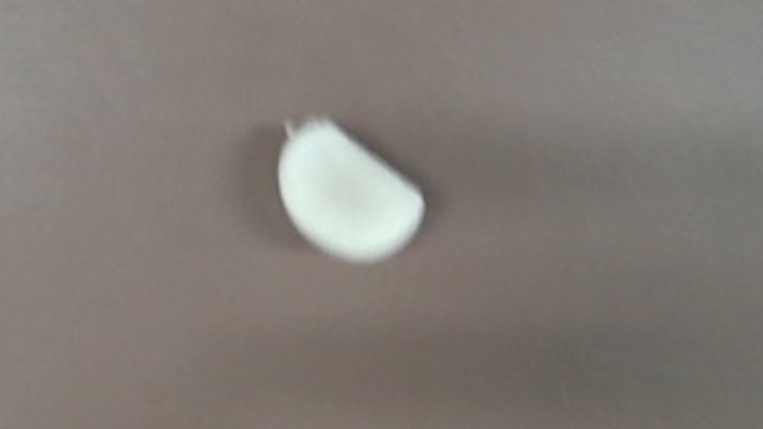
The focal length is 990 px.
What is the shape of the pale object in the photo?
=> Rounded, with one straight edge.
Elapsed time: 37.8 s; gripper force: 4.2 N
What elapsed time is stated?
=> 37.8 s
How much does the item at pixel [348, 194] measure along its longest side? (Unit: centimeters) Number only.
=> 6.5
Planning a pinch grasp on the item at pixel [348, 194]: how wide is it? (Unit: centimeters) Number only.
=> 4.5
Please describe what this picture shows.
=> The picture shows a single blurry white object, resembling a peeled garlic clove, lying on a plain brownish-grey surface.
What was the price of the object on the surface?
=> The photo does not allow me to tell what its price was.
